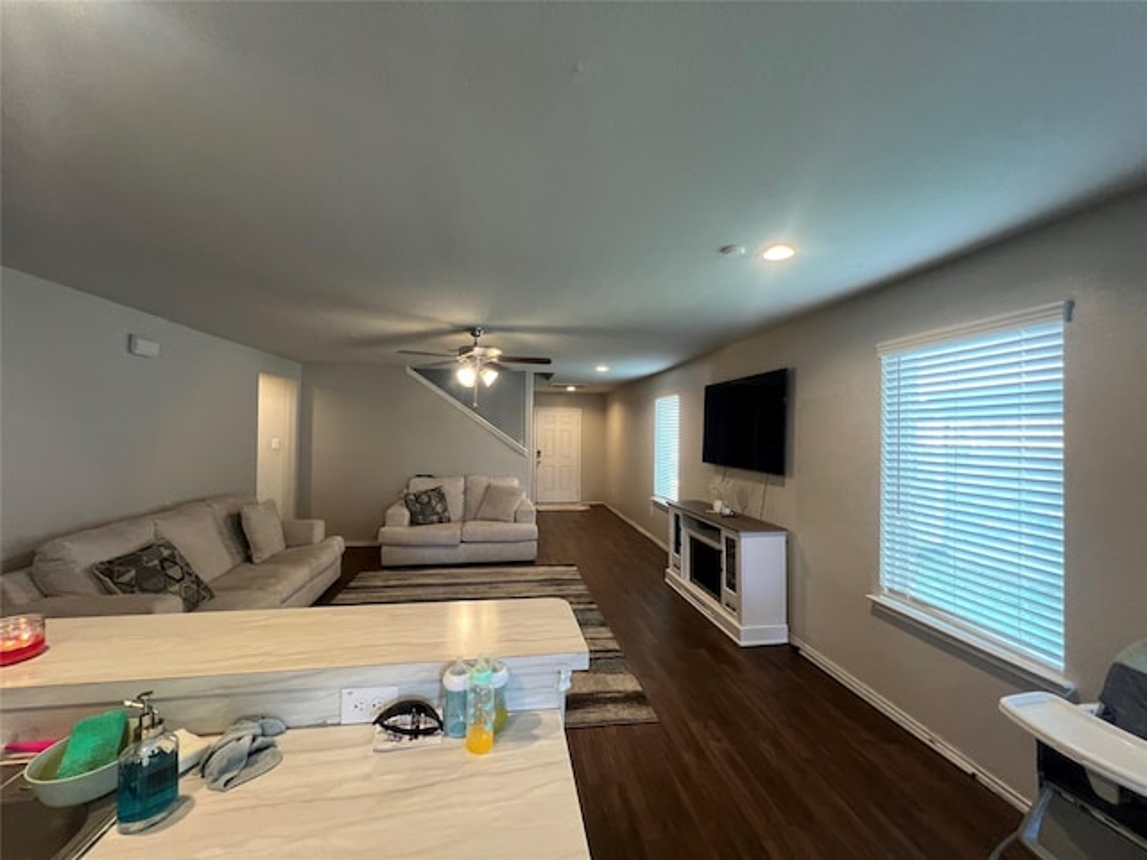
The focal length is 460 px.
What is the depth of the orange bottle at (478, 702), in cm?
96.5
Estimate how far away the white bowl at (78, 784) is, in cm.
81.4
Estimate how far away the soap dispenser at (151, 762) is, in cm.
77.5
